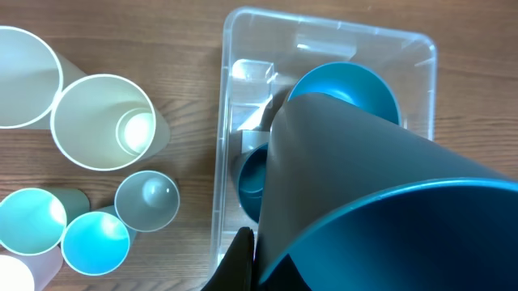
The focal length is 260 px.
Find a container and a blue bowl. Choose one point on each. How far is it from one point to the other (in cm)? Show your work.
Container: at (279, 44), depth ≈ 36.6 cm
Blue bowl: at (344, 80), depth ≈ 39.2 cm
Difference in the image plane ≈ 10.8 cm
Depth difference = 39.2 - 36.6 = 2.6 cm
Total distance = √(difference in the image plane² + depth difference²) = √(10.8² + 2.6²) = 11.1 cm
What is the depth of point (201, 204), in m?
0.418
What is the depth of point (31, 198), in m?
0.327
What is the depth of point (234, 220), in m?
0.423
